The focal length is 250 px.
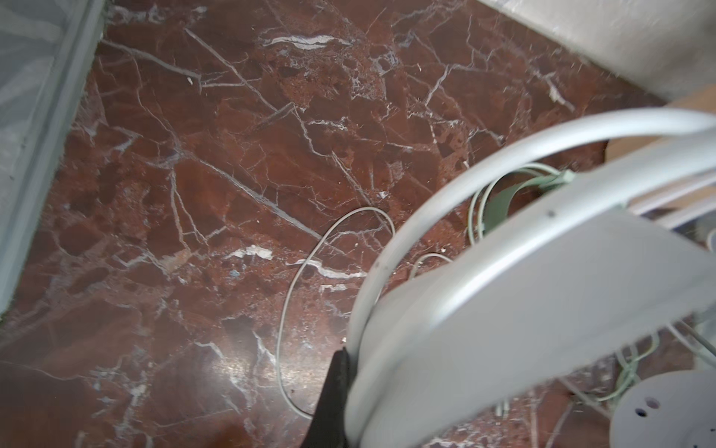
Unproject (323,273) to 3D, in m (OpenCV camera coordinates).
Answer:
(-0.045, 0.063, 0.337)

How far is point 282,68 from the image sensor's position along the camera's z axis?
0.342 m

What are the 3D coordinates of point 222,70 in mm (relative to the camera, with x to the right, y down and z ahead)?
(-172, -183, 322)

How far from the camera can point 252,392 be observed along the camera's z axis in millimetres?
305

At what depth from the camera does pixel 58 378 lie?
0.851 feet

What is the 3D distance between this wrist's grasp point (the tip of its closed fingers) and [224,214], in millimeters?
278

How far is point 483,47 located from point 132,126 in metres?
0.532

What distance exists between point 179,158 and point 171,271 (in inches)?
4.92

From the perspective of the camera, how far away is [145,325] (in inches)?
11.08

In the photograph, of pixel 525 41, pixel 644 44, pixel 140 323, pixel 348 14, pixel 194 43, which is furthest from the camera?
pixel 644 44

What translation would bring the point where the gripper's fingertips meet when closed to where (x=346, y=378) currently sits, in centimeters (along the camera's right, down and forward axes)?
(-0.2, -0.6, -1.5)

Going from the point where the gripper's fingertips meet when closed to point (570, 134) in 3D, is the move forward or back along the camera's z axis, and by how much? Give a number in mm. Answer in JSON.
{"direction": "back", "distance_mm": 31}

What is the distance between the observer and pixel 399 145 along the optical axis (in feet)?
1.245

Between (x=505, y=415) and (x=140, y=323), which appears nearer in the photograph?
(x=140, y=323)

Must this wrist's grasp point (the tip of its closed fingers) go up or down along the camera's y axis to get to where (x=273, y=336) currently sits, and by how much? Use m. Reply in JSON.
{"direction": "down", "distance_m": 0.082}

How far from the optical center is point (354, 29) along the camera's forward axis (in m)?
0.374

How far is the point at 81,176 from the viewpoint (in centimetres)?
27.6

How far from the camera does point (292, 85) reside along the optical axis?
34.4cm

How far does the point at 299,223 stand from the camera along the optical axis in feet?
1.093

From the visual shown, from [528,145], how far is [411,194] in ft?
1.043

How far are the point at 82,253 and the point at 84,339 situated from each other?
3.39 inches

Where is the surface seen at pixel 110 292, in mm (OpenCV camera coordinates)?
(-270, 71, 276)

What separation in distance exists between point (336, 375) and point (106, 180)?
352 millimetres

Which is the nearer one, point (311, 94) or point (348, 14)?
point (311, 94)

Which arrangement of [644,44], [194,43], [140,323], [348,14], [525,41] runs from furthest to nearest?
[644,44] → [525,41] → [348,14] → [194,43] → [140,323]

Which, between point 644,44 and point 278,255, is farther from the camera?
point 644,44

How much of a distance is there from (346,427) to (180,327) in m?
0.309
